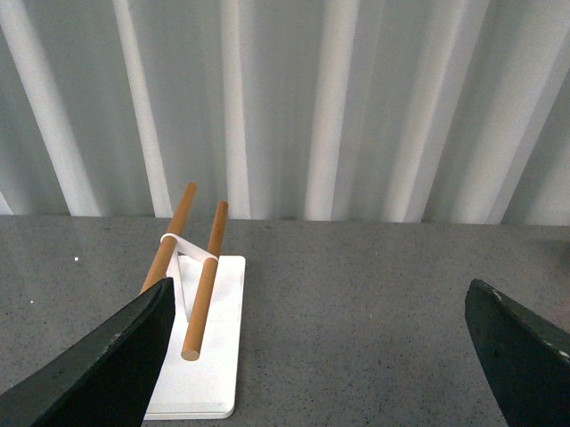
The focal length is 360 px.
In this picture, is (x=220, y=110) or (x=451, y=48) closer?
(x=451, y=48)

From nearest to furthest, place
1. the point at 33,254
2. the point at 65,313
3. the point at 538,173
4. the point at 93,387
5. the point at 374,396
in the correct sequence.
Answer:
the point at 93,387, the point at 374,396, the point at 65,313, the point at 33,254, the point at 538,173

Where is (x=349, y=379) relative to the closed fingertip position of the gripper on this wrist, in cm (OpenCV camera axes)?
(6.3, 15.6, 28.9)

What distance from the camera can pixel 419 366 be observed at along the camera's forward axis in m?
0.409

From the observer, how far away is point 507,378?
0.273 feet

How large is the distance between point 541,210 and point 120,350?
84.3 centimetres

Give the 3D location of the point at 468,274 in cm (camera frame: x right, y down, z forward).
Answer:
(29.0, 8.8, 55.7)

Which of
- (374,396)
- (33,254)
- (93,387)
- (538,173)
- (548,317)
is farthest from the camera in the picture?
(538,173)

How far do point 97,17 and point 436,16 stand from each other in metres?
0.487

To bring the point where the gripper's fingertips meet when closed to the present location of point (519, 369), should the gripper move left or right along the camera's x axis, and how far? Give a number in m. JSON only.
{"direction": "right", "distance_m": 0.044}

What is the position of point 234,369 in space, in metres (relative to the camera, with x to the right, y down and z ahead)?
(-0.055, 0.167, 0.391)

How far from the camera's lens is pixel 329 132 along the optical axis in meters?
0.579

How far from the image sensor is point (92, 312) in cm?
45.6

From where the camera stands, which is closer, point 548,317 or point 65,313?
point 65,313

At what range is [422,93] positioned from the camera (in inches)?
22.32

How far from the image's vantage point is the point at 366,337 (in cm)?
44.2

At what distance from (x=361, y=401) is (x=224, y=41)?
49.2cm

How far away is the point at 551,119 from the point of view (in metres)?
0.602

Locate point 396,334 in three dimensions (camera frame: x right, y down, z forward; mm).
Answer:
(141, 147, 447)

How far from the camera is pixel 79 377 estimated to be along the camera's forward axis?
0.062 metres

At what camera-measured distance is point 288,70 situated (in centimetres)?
55.3

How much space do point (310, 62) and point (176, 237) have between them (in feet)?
1.148

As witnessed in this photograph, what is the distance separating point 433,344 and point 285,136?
15.40 inches

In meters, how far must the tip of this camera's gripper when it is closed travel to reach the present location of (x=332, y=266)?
0.463

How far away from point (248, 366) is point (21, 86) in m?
0.545

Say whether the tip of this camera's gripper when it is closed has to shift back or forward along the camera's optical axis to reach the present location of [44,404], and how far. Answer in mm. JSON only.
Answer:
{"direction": "back", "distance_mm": 44}

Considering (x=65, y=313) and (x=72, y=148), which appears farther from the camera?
(x=72, y=148)
